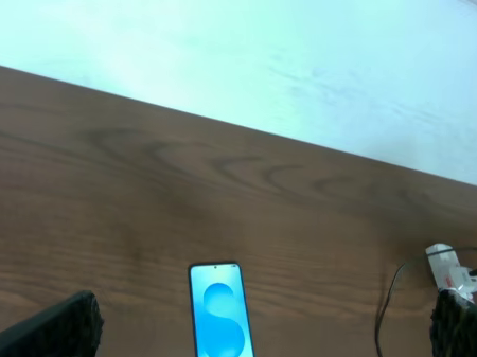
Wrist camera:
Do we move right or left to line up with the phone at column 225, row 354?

left

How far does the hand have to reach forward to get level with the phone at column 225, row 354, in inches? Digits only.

9.1

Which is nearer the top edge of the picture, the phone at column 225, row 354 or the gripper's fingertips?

the gripper's fingertips

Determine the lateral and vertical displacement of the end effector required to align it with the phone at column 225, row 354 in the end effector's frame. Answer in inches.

left by 2.3 and down by 12.1

